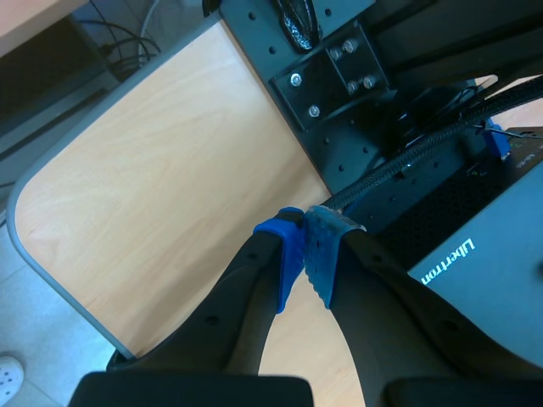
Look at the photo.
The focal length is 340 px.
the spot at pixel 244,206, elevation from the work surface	0 mm
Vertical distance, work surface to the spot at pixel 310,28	21 mm
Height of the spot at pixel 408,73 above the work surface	89 mm
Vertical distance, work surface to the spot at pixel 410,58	95 mm
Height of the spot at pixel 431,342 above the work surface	246 mm
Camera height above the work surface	293 mm
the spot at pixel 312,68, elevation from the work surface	19 mm
